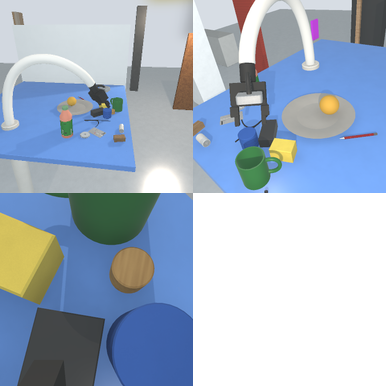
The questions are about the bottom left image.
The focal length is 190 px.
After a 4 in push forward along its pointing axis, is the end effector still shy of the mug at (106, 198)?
No.
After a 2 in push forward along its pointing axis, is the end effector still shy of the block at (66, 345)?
No.
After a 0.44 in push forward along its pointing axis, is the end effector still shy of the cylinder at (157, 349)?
Yes.
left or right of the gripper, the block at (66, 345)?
Left.
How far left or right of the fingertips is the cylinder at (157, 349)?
Right by 1.3 cm.
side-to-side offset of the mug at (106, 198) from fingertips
Left by 1.7 cm.
